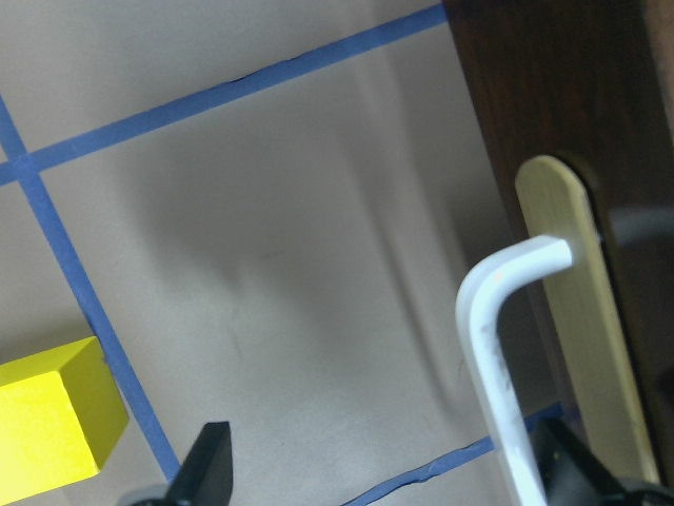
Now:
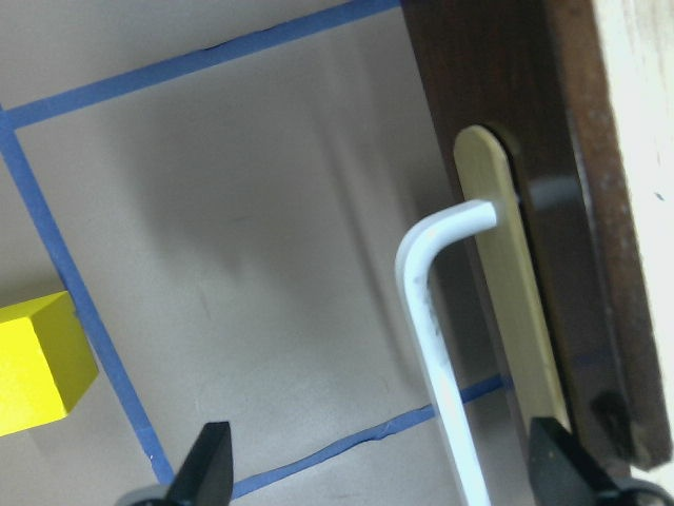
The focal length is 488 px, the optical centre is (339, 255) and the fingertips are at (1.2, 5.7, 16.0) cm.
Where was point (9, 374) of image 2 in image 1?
[38, 431]
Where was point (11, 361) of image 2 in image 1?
[40, 417]
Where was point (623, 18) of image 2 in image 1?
out of view
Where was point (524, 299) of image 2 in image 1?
[604, 350]
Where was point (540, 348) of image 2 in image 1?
[623, 404]
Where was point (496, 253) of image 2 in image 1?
[570, 295]
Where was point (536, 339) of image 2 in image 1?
[618, 394]
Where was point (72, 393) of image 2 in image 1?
[103, 446]
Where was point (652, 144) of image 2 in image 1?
out of view
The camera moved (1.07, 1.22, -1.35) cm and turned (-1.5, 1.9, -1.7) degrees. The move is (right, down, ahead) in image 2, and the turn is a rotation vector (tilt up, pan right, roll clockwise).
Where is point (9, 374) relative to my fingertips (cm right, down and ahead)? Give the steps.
In image 1: (38, 431)
Lens distortion: small
With the camera's turn undone = (38, 431) rotated by (1.5, -1.9, 1.7) degrees = (13, 411)
Parallax in y = 411 - 374 = 37 px
Pixels from centre = 411 - 255 = 156 px
Depth = (focal length * move down - pixels from centre * move ahead) / parallax = (488 * 1.22 - 156 * (-1.35)) / 37 = (595.36 - (-210.6)) / 37 = 805.96 / 37 = 21.8 cm
Right of the camera = (x - centre x) * depth / focal length = (9 - 339) * 21.8 / 488 = -14.7 cm
Down from the camera = (y - centre y) * depth / focal length = (374 - 255) * 21.8 / 488 = 5.3 cm
Offset = (right, down, depth) - fingertips = (-14.7, 5.3, 21.8) - (1.2, 5.7, 16.0) = (-15.9, -0.4, 5.8) cm
Would the fingertips close on that exact spot? no
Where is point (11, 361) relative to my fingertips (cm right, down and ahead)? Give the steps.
In image 1: (40, 417)
Lens distortion: small
With the camera's turn undone = (40, 417) rotated by (1.5, -1.9, 1.7) degrees = (15, 397)
Parallax in y = 397 - 361 = 36 px
Pixels from centre = 397 - 255 = 142 px
Depth = (focal length * move down - pixels from centre * move ahead) / parallax = (488 * 1.22 - 142 * (-1.35)) / 36 = (595.36 - (-191.7)) / 36 = 787.06 / 36 = 21.9 cm
Right of the camera = (x - centre x) * depth / focal length = (11 - 339) * 21.9 / 488 = -14.7 cm
Down from the camera = (y - centre y) * depth / focal length = (361 - 255) * 21.9 / 488 = 4.8 cm
Offset = (right, down, depth) - fingertips = (-14.7, 4.8, 21.9) - (1.2, 5.7, 16.0) = (-15.9, -0.9, 5.9) cm
Would the fingertips close on that exact spot? no
